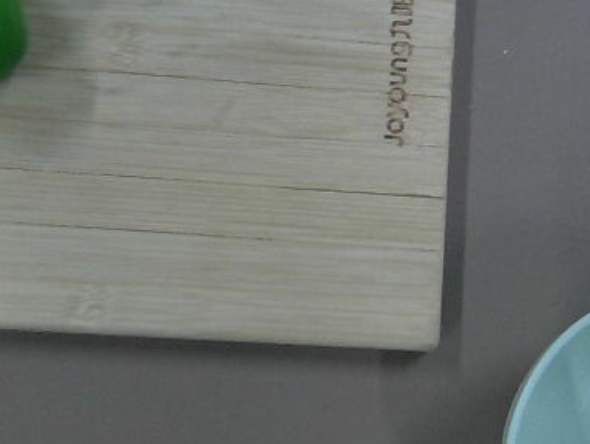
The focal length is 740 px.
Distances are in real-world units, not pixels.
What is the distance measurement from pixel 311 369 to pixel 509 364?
86 millimetres

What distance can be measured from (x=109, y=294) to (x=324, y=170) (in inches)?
4.02

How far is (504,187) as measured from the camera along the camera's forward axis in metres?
0.33

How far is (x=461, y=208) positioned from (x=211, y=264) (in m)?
0.11

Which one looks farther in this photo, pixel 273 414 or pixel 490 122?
pixel 490 122

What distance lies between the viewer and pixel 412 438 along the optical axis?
309mm

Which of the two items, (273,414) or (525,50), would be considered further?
(525,50)

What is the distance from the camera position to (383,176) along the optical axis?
12.40 inches

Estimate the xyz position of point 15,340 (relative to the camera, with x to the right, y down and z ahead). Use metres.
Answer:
(-0.117, 0.050, 0.318)

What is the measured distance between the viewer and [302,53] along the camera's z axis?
1.069 feet

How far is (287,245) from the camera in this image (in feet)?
1.02

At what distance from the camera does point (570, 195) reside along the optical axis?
329 mm

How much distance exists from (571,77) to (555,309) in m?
0.11

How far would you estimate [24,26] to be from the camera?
1.002 feet

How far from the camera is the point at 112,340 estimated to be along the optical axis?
12.51 inches

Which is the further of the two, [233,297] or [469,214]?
[469,214]

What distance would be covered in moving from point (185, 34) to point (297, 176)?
7.9cm

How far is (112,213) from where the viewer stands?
1.027ft

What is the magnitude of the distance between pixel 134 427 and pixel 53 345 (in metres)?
0.05

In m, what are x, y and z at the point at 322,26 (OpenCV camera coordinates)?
(0.012, -0.085, 0.328)

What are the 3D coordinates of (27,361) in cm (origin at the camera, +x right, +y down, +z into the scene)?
(-11.1, 5.8, 31.6)
